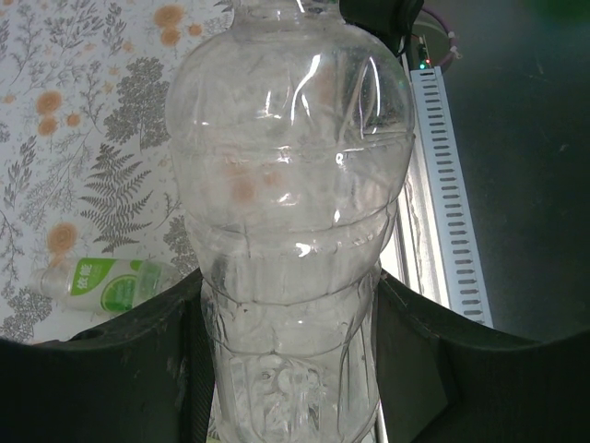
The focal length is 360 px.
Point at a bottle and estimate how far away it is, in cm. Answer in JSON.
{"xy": [97, 285], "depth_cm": 37.5}
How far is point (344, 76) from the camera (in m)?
0.073
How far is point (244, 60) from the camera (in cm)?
7.5
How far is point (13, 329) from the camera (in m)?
0.429
